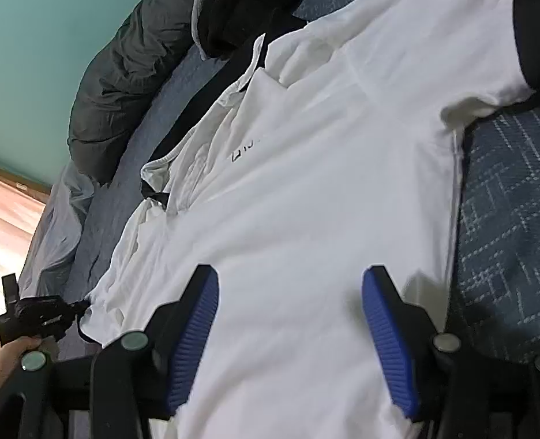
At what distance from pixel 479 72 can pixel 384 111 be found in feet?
0.174

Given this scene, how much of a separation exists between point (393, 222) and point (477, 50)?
3.32 inches

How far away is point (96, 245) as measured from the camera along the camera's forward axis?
0.819 m

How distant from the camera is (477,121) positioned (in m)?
0.132

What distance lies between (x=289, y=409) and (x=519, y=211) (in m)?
0.132

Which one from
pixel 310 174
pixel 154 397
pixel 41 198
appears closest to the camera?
pixel 154 397

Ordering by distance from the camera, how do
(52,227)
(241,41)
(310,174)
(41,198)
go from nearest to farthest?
(310,174) → (241,41) → (52,227) → (41,198)

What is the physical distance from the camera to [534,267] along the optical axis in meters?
0.096

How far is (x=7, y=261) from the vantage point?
150.7cm

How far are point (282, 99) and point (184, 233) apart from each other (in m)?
0.143

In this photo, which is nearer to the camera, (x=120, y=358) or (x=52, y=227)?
(x=120, y=358)

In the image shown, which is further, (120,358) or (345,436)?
(345,436)

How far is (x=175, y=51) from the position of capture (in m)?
0.765

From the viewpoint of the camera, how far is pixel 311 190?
0.625ft

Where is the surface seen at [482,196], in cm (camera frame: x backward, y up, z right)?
(-12.0, 0.7, 8.2)

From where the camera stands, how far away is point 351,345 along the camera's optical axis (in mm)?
143

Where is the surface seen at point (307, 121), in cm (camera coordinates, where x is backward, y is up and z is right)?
(-21.3, 6.1, 2.3)

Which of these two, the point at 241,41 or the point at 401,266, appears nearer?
the point at 401,266

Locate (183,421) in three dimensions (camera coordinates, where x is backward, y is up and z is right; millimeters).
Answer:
(-215, -142, -62)

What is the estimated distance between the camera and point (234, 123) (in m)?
0.284

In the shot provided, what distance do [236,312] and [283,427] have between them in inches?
3.03

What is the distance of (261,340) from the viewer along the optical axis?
0.184 metres

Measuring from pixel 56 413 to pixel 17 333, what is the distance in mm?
464
